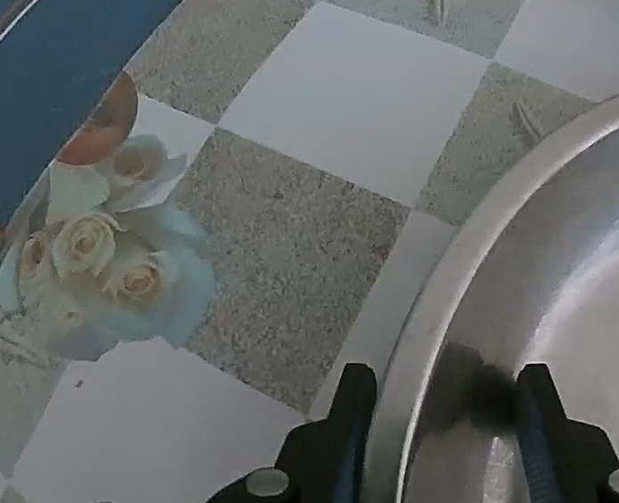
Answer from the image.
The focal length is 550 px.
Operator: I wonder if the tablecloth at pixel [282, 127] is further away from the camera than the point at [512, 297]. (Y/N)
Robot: Y
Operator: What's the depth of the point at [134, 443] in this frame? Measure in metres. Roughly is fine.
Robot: 0.13
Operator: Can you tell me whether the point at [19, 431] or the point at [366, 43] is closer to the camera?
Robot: point at [19, 431]
